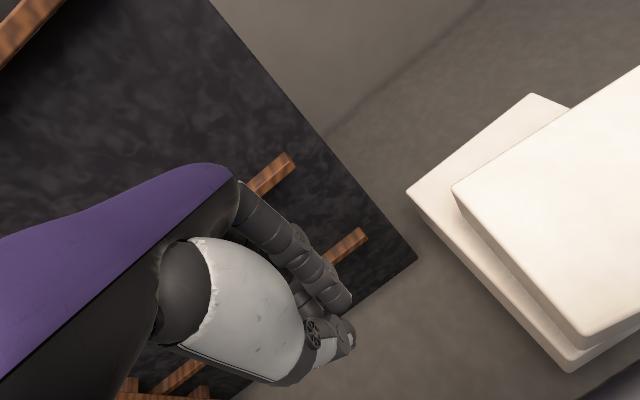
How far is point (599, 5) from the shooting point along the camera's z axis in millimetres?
1281

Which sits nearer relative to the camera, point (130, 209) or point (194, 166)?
point (130, 209)

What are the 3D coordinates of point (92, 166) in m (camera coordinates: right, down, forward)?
(-0.377, -0.056, 0.527)

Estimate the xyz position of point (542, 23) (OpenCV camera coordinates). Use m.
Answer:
(0.971, -0.770, 1.387)

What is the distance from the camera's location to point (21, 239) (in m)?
0.09

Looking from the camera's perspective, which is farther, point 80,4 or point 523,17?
point 523,17

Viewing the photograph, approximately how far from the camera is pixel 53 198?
535mm

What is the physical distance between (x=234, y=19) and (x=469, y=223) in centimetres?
118.0

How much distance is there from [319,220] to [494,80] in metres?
1.09

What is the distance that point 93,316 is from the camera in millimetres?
84

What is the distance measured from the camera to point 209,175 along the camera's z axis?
0.18m

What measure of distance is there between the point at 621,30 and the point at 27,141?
1.79m

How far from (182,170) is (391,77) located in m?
1.76

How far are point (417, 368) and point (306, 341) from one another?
967mm

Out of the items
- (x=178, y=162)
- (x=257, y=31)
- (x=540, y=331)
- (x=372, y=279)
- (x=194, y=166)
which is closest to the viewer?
(x=194, y=166)

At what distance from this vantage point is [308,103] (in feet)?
5.40

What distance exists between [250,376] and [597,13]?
1796 millimetres

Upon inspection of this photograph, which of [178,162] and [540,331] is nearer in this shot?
[178,162]

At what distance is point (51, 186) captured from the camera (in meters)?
0.52

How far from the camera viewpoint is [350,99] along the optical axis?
172.7 centimetres

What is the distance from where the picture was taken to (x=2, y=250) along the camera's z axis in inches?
3.34

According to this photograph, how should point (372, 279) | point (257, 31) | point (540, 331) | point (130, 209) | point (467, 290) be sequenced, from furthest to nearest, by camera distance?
point (257, 31)
point (372, 279)
point (467, 290)
point (540, 331)
point (130, 209)

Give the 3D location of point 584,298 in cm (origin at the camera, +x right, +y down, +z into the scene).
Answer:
(46.0, 17.1, 55.3)
